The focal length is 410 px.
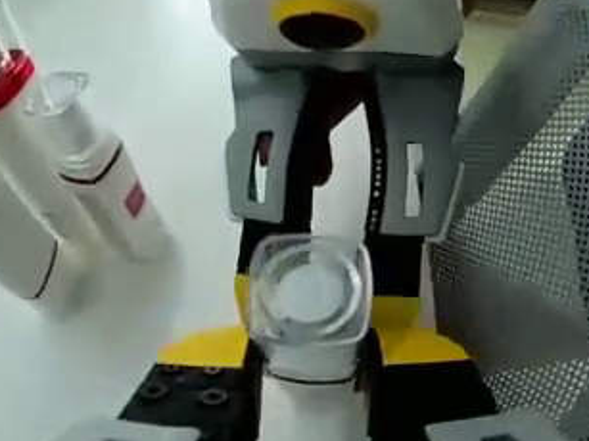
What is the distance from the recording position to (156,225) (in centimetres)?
22.3

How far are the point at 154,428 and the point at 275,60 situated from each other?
11.9 centimetres

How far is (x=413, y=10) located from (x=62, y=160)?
0.154m

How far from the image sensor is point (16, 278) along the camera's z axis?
6.82 inches

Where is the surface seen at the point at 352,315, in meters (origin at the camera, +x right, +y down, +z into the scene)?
(0.014, 0.024, 0.099)

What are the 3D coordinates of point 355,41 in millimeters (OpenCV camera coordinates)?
(17, -47, 100)

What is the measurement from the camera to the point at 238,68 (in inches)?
5.80

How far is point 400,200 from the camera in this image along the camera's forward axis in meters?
0.140

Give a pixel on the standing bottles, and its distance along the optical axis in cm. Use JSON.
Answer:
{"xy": [22, 154], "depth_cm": 16.7}

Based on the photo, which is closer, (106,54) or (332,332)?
(332,332)

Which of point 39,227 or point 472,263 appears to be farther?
point 472,263

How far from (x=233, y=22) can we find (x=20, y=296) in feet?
0.614

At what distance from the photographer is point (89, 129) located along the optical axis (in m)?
0.157

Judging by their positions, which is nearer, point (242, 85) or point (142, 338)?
point (242, 85)

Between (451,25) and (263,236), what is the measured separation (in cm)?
9.8

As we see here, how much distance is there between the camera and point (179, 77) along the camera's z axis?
1.142 ft

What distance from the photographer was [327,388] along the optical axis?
7.50 inches

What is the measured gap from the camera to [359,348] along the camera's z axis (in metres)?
0.109
